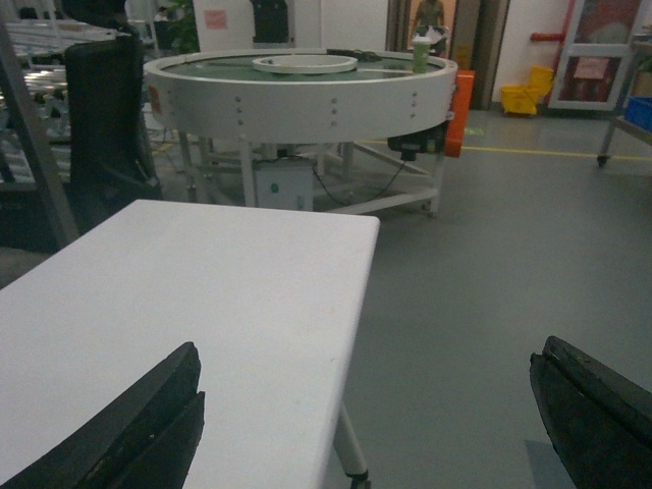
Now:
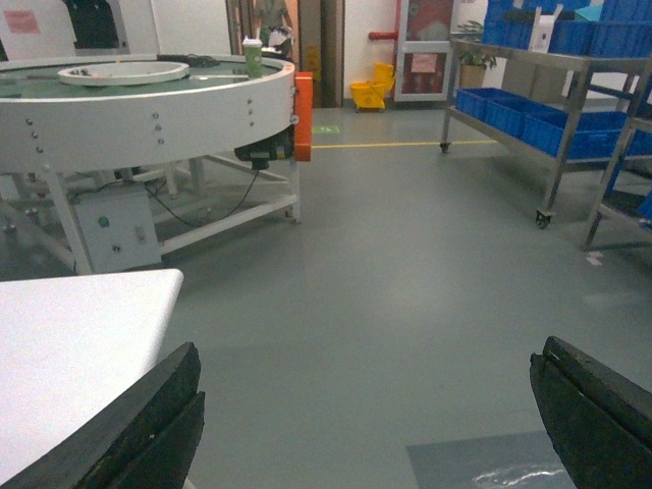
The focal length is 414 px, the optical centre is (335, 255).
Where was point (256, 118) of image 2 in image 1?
[417, 111]
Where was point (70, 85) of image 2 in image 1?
[261, 71]
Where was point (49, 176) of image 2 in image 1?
[242, 144]
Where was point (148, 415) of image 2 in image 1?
on the gripper
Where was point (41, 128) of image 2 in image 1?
[245, 105]
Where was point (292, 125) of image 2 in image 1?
[447, 121]
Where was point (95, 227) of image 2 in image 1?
[267, 192]
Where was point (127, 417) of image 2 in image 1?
on the gripper
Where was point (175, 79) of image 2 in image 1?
[345, 71]
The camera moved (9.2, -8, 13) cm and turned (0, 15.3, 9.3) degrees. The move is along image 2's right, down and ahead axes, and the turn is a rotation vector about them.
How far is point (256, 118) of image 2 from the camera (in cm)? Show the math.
Match in image 1: (417, 111)
Lens distortion: small
Without the rotation = (417, 111) rotated by (0, -15.3, -9.3) degrees = (282, 110)
Parallax in x = 282 - 256 = 26 px
Pixels from centre = 282 - 335 = -53 px
Depth = (focal length * move right - pixels from centre * move ahead) / parallax = (414 * 9.2 - (-53) * 13) / 26 = (3808.8 - (-689)) / 26 = 4497.8 / 26 = 173.0 cm
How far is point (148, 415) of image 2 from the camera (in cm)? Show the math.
Match in image 1: it moves with the camera, so can't triangulate
Depth by eye: about 7.6 cm
